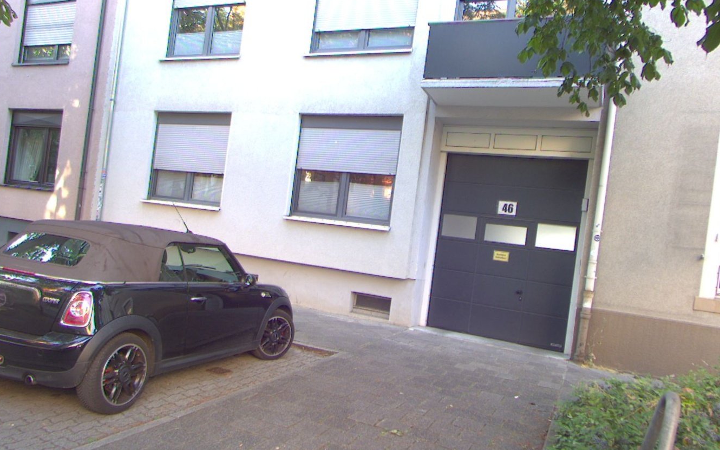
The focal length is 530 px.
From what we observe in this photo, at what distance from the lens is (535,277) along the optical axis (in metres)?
8.86

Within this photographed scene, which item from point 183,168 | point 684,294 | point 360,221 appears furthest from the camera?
point 183,168

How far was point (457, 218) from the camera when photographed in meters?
9.53

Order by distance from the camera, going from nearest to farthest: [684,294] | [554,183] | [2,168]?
[684,294] < [554,183] < [2,168]

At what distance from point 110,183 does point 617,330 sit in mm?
10647

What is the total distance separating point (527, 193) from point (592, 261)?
166 cm

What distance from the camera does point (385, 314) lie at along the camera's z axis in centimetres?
942

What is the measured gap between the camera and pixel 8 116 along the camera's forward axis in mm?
14007

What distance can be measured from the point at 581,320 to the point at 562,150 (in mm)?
2660

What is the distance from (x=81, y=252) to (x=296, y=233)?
5.85 meters

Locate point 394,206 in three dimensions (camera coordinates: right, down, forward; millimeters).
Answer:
(599, -301, 9217)

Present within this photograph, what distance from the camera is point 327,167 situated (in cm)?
997

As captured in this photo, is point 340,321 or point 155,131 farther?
point 155,131

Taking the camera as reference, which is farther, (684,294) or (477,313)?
(477,313)

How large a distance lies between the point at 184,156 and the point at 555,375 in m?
8.43

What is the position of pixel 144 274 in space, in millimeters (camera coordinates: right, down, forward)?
(-1816, 404, 4497)

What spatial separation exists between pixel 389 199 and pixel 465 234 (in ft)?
4.86

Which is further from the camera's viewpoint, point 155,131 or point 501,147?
point 155,131

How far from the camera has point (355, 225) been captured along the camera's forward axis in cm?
942

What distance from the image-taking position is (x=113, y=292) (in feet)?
13.5

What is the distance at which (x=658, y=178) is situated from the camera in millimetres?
7676

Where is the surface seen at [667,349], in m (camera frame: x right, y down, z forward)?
(4.30, 1.67, 7.38)

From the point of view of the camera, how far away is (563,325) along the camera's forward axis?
8591 mm
